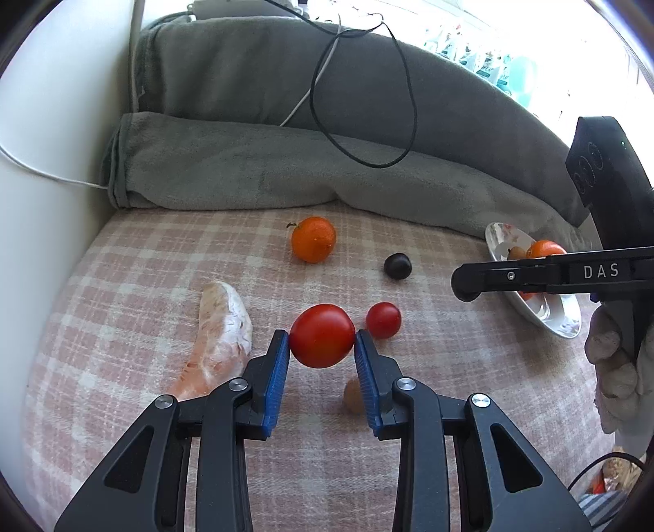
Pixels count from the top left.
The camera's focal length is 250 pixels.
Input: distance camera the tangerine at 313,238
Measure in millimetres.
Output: 186
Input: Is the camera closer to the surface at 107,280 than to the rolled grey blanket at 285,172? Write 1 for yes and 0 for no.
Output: 1
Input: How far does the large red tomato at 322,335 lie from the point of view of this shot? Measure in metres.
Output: 0.110
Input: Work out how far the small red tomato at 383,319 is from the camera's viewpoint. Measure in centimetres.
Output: 15.8
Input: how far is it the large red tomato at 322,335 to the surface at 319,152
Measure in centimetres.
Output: 18.7
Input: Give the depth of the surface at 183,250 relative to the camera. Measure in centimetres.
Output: 18.7
